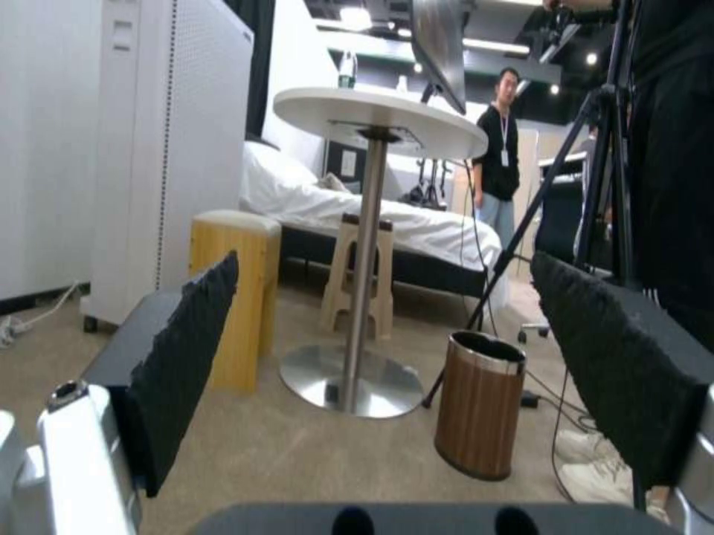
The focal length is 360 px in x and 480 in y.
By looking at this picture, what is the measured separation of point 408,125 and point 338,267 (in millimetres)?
883

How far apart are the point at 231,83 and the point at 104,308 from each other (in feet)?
2.729

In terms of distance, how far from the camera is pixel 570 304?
0.103m

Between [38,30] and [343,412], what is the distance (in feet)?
5.052

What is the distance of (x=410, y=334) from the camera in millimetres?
2076

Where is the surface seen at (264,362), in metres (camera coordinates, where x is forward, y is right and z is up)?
(1.370, -0.364, -0.275)

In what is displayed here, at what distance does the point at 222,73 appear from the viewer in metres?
1.465

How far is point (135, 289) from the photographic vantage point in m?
1.268

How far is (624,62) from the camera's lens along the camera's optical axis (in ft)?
3.192

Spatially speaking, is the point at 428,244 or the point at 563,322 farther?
the point at 428,244

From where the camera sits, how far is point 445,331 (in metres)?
2.270

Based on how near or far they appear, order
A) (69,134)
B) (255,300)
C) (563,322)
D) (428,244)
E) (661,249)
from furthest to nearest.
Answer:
(428,244) > (69,134) > (255,300) > (661,249) > (563,322)

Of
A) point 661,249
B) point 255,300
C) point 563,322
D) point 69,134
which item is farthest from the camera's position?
point 69,134

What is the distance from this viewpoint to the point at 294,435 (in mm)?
1002

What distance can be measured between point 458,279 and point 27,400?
2.022 metres

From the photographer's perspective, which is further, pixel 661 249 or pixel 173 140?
pixel 173 140

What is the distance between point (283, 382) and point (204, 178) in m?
0.703

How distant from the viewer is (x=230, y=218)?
1151 millimetres

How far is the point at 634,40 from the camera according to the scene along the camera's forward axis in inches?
37.02

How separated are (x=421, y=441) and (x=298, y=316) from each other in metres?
1.055

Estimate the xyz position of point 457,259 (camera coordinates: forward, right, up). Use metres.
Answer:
(2.276, 0.615, 0.030)

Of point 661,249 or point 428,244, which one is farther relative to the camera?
point 428,244

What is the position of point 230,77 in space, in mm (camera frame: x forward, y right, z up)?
(1526, -549, 601)
